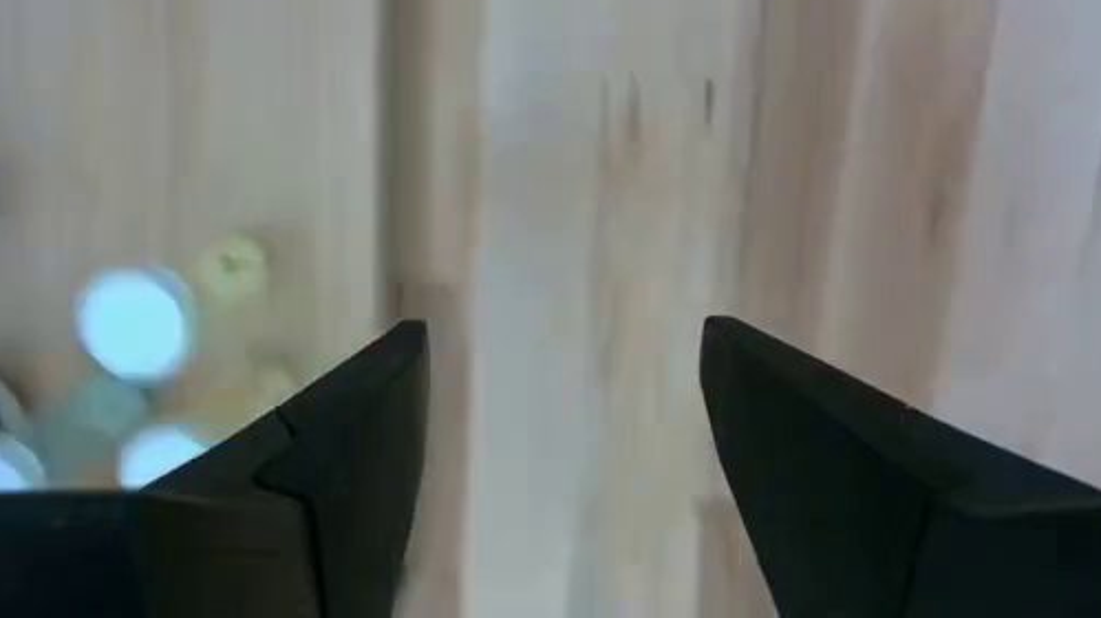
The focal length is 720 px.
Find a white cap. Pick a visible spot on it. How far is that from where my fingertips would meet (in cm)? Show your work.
Where the fingertips would meet: at (565, 352), depth ≈ 11.0 cm
White cap: at (135, 312), depth ≈ 16.7 cm
Ahead = object depth - fingertip depth = 16.7 - 11.0 = 5.7 cm
Right of the fingertips ≈ -9.6 cm
Down from the fingertips ≈ 0.1 cm
Total distance = √(ahead² + right² + down²) = √(5.7² + (-9.6)² + 0.1²) = 11.2 cm
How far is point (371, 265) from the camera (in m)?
0.225
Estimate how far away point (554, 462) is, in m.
0.282
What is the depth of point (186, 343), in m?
0.170
